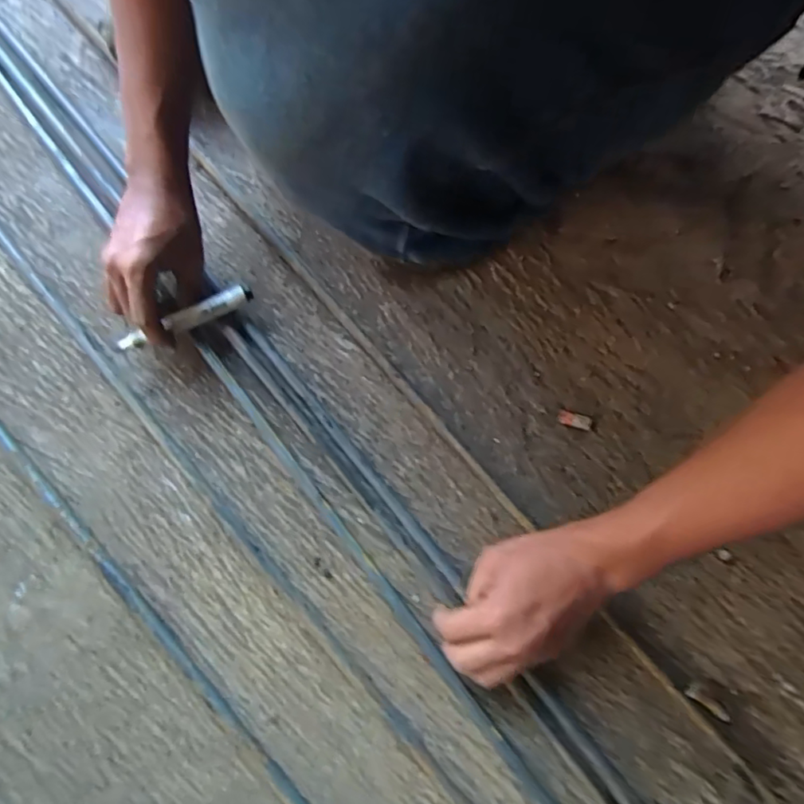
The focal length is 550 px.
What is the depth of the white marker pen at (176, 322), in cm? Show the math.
Opposite edges: (119, 351), (251, 291)
True size across the line of sight ≈ 12.7 cm
Size in the image = sqrt((251 - 119)^2 + (351 - 291)^2) = 145 px
Distance = focal length * true size / size in the image = 550 * 12.7 / 145 = 48.2 cm
